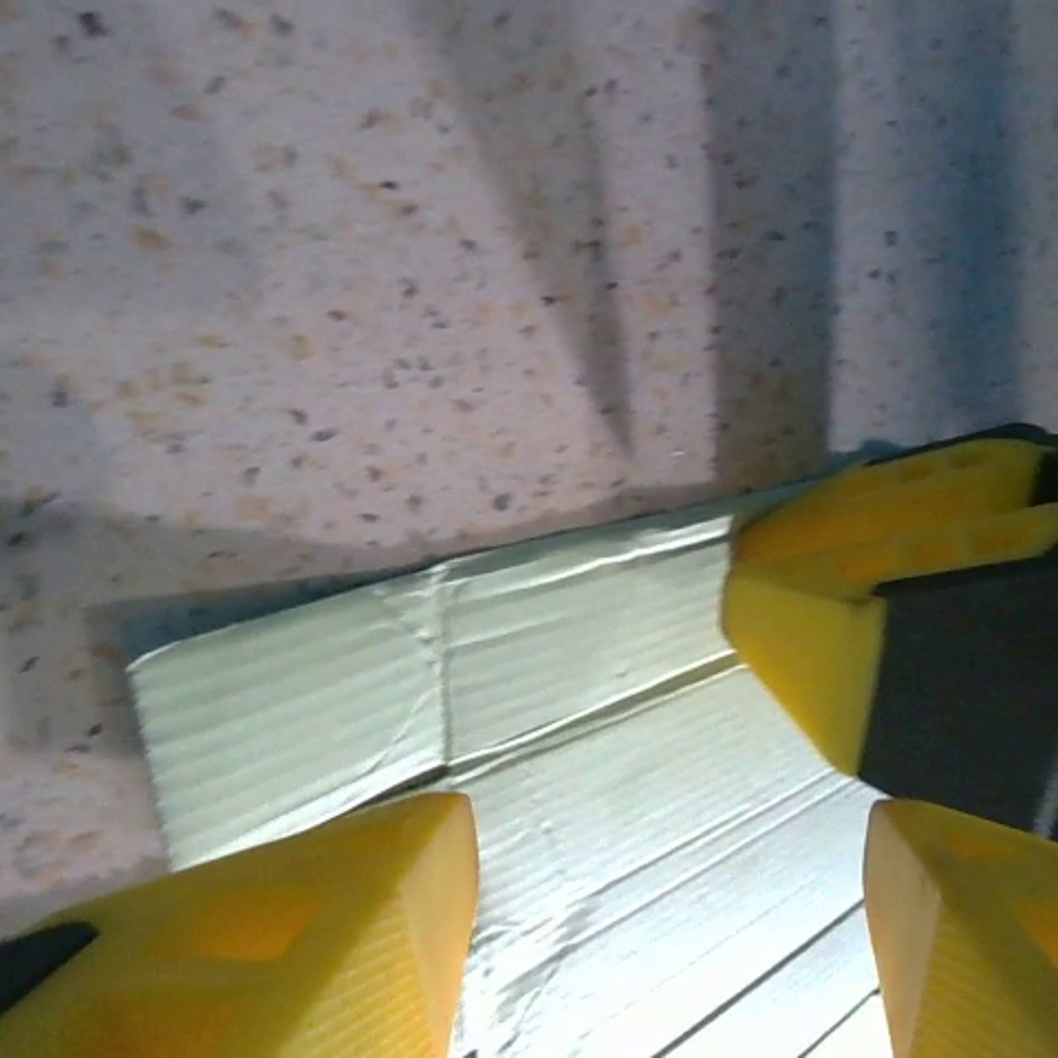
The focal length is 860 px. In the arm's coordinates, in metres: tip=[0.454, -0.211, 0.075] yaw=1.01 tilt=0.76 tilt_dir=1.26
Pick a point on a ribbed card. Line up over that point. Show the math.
Ribbed card: pixel (549, 730)
Spot straight below the gripper: (408, 657)
Error right in the image ~ 0.027 m
Error up in the image ~ -0.023 m
Image right, in the arm's axes = (cos(yaw), sin(yaw)) = (cos(1.01), sin(1.01)) = (0.532, 0.847)
Image up, in the arm's axes = (-sin(yaw), cos(yaw)) = (-0.847, 0.532)
Move = error right * image right + error up * image up = 0.027 * (0.532, 0.847) + (-0.023) * (-0.847, 0.532) = (0.034, 0.011) m
New position = tip + move = (0.454, -0.211) + (0.034, 0.011) = (0.488, -0.200) m
Length of the move = sqrt(0.034**2 + 0.011**2) = 0.036 m
Lined up already (within 0.02 m)? 0.036 >= 0.02, so no
